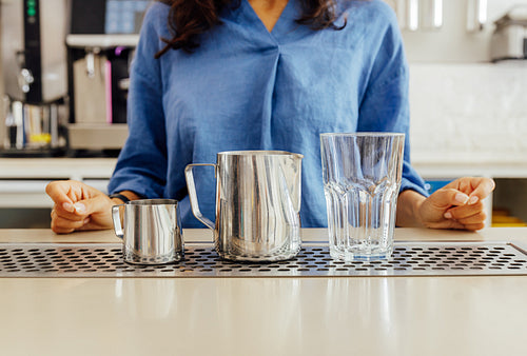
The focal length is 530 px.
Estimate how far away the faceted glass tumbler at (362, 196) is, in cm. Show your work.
Edges: (362, 132), (362, 260)
Actual size ≈ 15.1 cm
Size in the image = 260 − 132 = 128 px
Depth = focal length × actual size / size in the image = 530 × 15.1 / 128 = 62.5 cm
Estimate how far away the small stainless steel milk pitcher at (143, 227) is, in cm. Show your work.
Edges: (114, 230), (182, 230)
Actual size ≈ 7.9 cm
Size in the image = 182 − 114 = 68 px
Depth = focal length × actual size / size in the image = 530 × 7.9 / 68 = 61.6 cm
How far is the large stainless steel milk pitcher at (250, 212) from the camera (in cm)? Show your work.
Edges: (190, 205), (301, 205)
Actual size ≈ 12.4 cm
Size in the image = 301 − 190 = 111 px
Depth = focal length × actual size / size in the image = 530 × 12.4 / 111 = 59.2 cm
